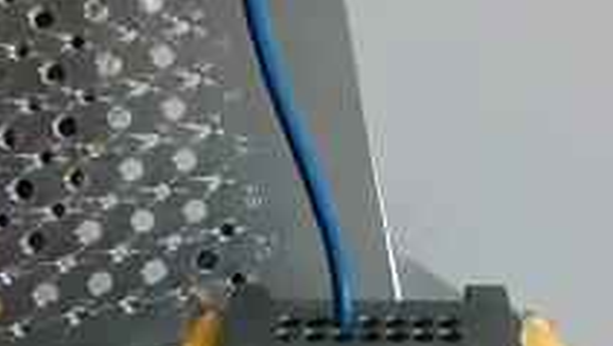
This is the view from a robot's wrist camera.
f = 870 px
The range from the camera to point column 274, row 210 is 34.1 cm.
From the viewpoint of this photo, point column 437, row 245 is 37.0 cm away.
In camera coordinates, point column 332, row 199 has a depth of 34.4 cm.
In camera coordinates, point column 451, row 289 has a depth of 36.7 cm.
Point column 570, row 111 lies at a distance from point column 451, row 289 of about 9.3 cm.
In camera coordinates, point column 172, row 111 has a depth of 33.8 cm.
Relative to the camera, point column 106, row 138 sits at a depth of 33.3 cm.
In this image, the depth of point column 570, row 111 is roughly 37.6 cm.
